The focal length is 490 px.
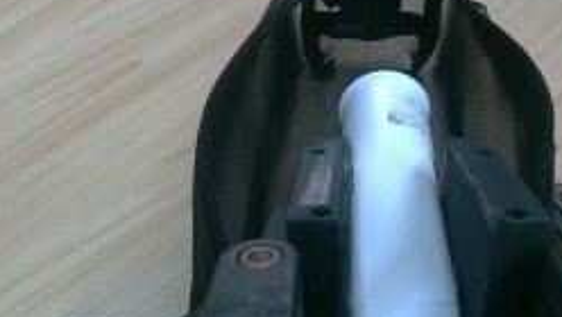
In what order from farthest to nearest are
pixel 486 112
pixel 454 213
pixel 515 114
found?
1. pixel 486 112
2. pixel 515 114
3. pixel 454 213

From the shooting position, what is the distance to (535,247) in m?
0.070

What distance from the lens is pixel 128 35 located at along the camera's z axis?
0.262 meters

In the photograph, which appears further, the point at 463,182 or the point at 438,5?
the point at 438,5

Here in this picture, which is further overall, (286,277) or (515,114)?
(515,114)

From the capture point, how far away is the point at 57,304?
0.182 m

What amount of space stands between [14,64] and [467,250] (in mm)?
242

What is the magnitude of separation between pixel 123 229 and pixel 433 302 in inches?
5.59

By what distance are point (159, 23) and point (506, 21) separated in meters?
0.183

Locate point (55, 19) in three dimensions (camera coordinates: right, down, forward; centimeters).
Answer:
(-11.4, -7.2, 27.3)

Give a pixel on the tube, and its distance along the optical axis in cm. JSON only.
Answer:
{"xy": [393, 234], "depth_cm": 9.1}

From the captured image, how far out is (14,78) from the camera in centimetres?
24.9

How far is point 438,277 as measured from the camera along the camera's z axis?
0.086 m

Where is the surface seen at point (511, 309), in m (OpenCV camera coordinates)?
(0.037, 0.024, 0.074)

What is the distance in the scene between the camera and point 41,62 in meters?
0.254

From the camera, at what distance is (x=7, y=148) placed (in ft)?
0.737

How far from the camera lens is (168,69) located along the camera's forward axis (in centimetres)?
24.6

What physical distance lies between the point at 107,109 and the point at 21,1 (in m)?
0.099
